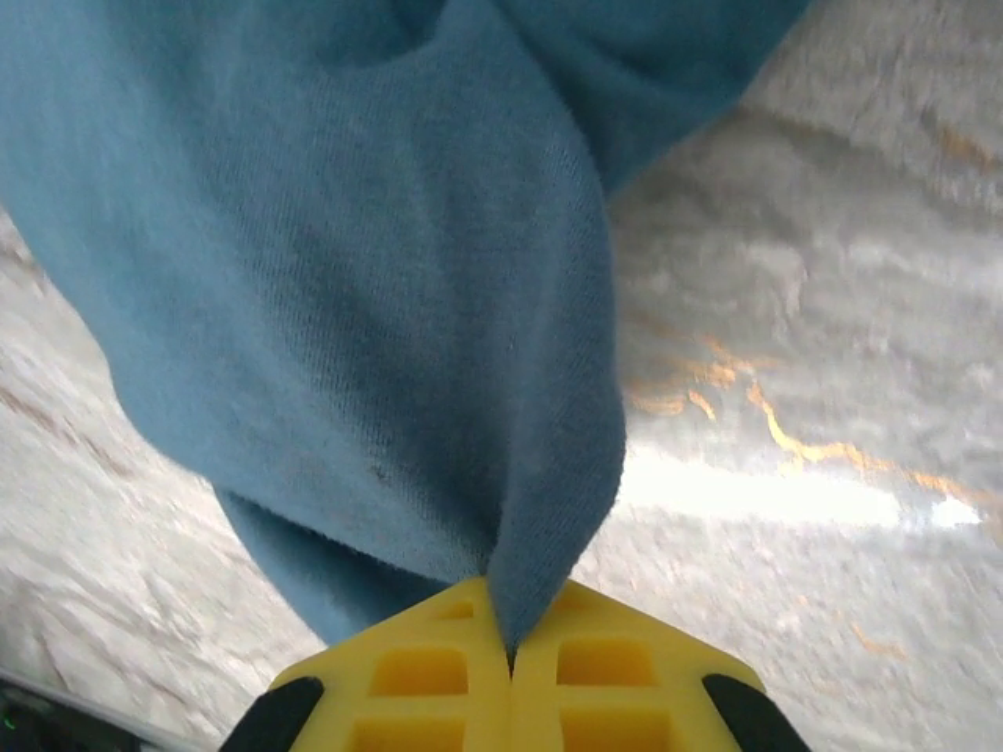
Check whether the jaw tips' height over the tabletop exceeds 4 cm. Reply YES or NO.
YES.
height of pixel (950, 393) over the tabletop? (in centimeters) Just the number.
0.0
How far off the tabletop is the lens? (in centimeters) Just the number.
15.9
